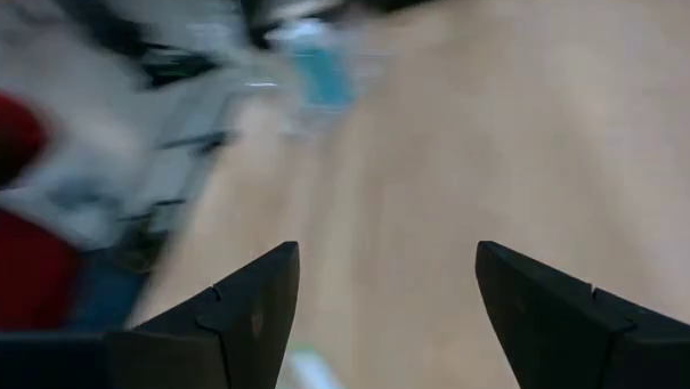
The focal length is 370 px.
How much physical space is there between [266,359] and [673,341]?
7.0cm

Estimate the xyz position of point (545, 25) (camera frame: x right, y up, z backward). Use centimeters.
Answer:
(23.3, 19.6, -41.6)

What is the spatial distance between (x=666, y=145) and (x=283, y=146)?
0.366 meters

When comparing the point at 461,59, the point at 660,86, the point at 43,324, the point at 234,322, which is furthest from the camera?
the point at 43,324

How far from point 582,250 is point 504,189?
0.073 meters

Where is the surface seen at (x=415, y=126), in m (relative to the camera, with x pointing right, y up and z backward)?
(0.075, 0.072, -0.386)

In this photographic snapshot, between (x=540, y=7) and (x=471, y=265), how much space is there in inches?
14.42

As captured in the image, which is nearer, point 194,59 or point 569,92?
point 569,92

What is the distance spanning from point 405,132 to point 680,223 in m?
0.233

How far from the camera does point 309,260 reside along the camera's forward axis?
0.321m

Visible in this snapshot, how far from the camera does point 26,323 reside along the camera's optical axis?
1.907ft

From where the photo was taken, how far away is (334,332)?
0.884ft

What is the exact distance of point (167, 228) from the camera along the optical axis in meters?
0.422

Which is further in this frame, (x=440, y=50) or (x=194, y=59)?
(x=194, y=59)

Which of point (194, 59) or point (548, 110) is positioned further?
point (194, 59)

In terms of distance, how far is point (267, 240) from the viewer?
1.171ft

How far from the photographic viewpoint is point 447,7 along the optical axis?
0.531 metres

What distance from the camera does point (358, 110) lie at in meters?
0.443

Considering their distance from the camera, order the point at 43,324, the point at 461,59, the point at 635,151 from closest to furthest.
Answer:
the point at 635,151 < the point at 461,59 < the point at 43,324

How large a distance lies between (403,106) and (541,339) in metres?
0.366

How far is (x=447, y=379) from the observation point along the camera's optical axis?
0.730ft

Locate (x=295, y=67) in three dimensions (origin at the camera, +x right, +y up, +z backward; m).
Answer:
(-0.057, 0.147, -0.425)

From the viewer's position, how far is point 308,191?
38.1cm
